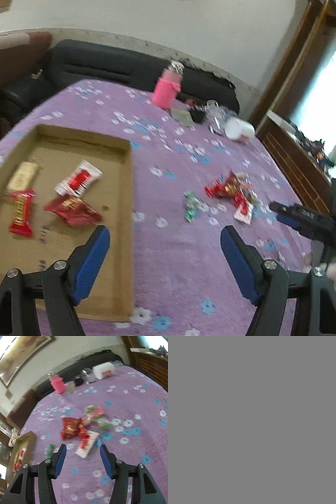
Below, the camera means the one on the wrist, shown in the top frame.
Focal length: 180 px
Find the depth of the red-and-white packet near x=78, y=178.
0.251 metres

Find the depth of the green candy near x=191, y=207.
0.328 metres

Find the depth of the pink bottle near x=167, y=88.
0.599 metres

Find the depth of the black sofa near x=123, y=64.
1.304 metres

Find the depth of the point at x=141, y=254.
0.222 metres

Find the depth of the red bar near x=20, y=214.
0.164 metres

